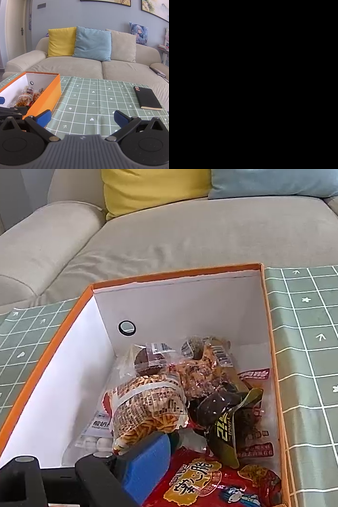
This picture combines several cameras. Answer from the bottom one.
How far is the snacks @ (175, 410) from me, looking through this camera (centimetres)? Answer in JSON.
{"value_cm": 31.7}

How far does the camera sit from the spot at (63, 359) (centimetres)? Answer in JSON.
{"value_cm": 36.5}

How far back from the lens is the dark green wrapper @ (226, 424) (centimetres)? Answer in JSON.
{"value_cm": 31.7}

Could you estimate how far the red packet @ (214, 486) is from the camera (centimetres)? Answer in JSON.
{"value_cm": 29.3}

Taking the spot at (186, 266) as the reference, how far behind it is the spot at (65, 169) in depth (centimetres)? Answer in JSON.
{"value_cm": 56.3}

